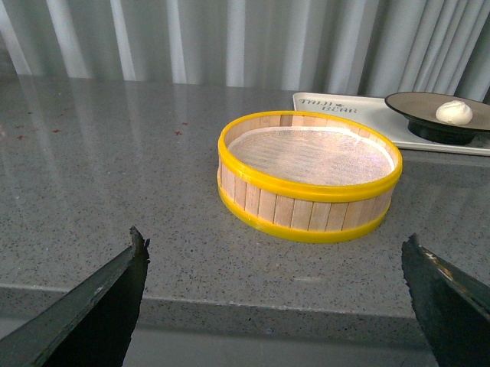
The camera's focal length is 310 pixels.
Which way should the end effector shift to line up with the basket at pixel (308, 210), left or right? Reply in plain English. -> In this image, the basket sits on the gripper's right.
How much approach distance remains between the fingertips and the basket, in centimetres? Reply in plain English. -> Counting only the direction the gripper points, the basket is ahead of the jaw tips by 16.6cm.
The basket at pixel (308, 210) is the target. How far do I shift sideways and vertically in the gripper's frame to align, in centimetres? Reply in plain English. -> To center the basket at pixel (308, 210) on the tool axis, the gripper moves 5.3cm right and 9.6cm down.
